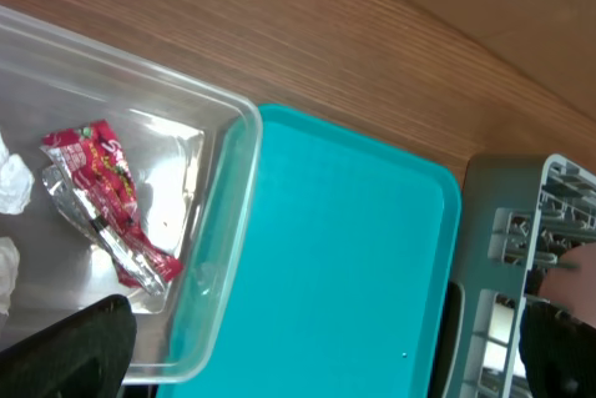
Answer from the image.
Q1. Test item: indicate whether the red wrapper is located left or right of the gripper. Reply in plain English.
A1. To line up with the red wrapper, the gripper must shift left.

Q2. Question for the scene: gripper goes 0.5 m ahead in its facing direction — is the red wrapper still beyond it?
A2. No.

